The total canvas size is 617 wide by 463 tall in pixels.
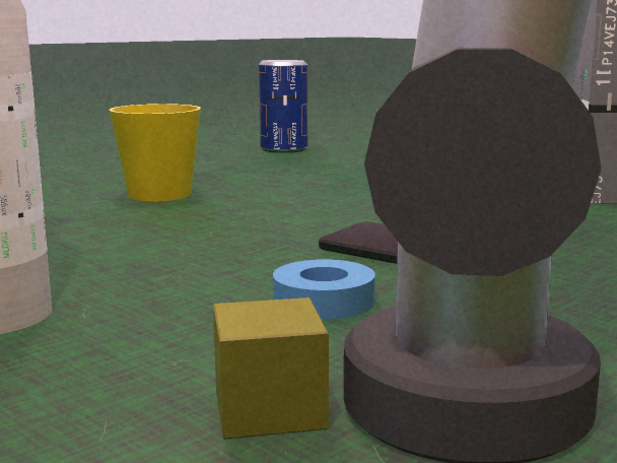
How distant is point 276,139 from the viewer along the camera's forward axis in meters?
1.140

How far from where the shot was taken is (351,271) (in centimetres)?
55.4

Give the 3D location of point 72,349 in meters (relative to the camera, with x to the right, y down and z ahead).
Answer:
(-0.133, 0.067, 0.479)

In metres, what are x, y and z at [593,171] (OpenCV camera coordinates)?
(0.110, -0.023, 0.318)

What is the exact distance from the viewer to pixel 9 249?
496 millimetres

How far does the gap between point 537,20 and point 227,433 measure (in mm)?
219

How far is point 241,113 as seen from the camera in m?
1.607

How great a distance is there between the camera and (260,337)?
366 millimetres

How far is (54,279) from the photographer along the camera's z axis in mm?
605

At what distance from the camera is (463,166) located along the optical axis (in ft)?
1.073

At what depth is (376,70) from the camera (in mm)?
2819

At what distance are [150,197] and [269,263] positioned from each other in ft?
0.839

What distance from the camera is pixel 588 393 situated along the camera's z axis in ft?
1.181

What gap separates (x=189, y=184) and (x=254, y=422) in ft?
1.718

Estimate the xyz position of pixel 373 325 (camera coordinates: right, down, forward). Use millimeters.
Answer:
(32, 47, 414)
